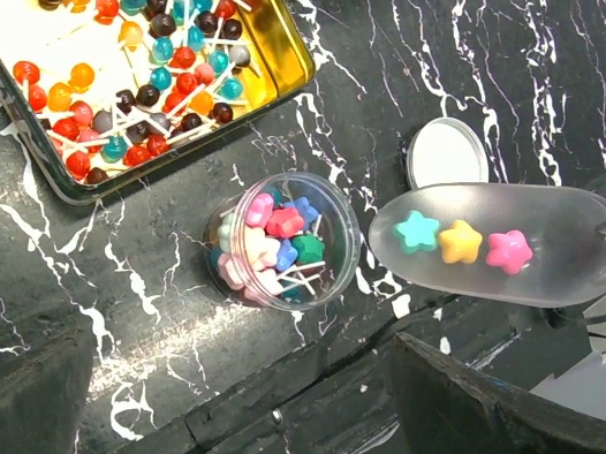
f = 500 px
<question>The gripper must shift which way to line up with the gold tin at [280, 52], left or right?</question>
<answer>It's right for the gold tin at [280, 52].</answer>
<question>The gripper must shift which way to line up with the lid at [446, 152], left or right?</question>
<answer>It's right for the lid at [446, 152].</answer>
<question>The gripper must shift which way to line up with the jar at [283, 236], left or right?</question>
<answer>It's right for the jar at [283, 236].</answer>
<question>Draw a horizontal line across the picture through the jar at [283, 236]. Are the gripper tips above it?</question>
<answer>No.</answer>
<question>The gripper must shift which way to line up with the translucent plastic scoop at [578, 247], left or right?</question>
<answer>It's right for the translucent plastic scoop at [578, 247].</answer>
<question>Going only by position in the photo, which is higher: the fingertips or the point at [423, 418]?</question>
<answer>The fingertips are higher in the photo.</answer>
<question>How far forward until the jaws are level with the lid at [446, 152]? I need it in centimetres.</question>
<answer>Looks like 27.2 cm.</answer>
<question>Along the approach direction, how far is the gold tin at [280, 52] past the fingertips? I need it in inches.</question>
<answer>The gold tin at [280, 52]: 9.4 in.</answer>
